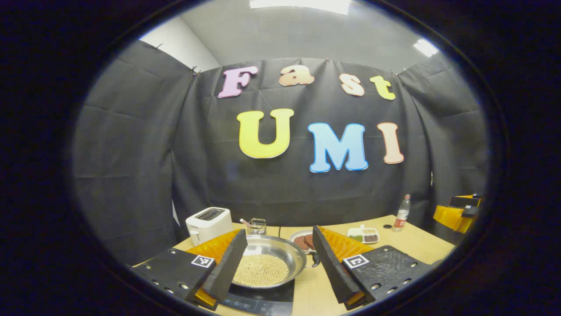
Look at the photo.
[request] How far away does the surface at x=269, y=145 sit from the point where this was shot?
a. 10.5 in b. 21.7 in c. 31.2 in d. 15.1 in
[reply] c
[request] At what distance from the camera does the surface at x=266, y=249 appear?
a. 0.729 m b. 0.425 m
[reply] b
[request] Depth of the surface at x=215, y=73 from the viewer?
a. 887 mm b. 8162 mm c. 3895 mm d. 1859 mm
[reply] a
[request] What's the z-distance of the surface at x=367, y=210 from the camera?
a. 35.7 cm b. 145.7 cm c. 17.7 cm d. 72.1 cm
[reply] d
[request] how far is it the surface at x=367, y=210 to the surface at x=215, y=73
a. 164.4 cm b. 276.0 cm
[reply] a
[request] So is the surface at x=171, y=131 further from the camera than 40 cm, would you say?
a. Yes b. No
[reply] a
